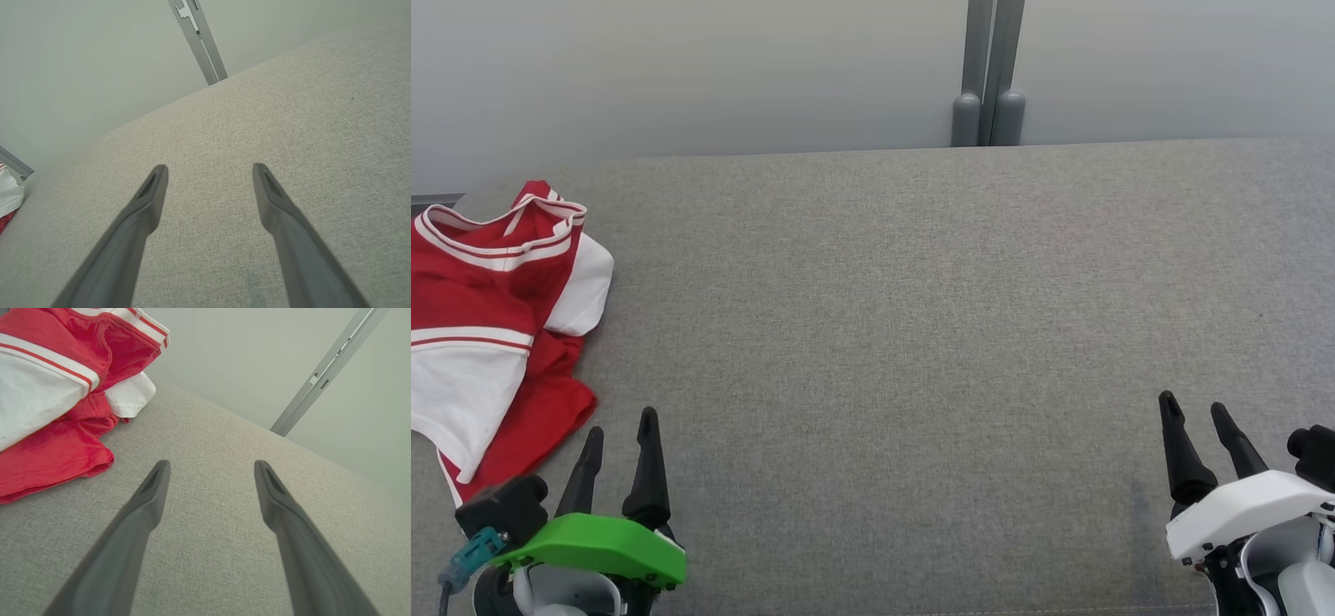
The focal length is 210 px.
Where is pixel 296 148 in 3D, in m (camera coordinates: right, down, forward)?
(0.097, -0.007, 0.225)

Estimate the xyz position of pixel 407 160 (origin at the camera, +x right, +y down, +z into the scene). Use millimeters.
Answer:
(167, 6, 172)

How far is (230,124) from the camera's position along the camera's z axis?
0.299m

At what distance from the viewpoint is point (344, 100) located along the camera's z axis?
242mm

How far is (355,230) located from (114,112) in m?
0.842

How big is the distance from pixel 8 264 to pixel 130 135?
290 millimetres

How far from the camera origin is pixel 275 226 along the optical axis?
80 millimetres

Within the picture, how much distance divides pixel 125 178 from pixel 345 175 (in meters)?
0.283

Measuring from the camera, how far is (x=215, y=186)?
0.236 m

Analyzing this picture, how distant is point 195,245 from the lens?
0.201m

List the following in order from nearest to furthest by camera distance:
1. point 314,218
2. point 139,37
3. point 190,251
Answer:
point 314,218
point 190,251
point 139,37

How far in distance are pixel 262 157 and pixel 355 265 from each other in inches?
4.83

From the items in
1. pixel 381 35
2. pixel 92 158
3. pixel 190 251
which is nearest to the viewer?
pixel 190 251

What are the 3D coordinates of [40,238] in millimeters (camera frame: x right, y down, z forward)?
(-258, 132, 318)

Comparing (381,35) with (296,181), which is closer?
(296,181)

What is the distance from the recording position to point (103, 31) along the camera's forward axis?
632mm

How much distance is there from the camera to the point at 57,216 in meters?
0.336

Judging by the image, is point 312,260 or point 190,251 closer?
point 312,260

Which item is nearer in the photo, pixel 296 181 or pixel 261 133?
pixel 296 181

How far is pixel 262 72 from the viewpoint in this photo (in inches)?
15.07

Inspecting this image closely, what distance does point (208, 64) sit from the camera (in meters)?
0.708

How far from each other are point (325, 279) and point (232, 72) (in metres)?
0.743

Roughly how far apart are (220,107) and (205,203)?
0.592ft
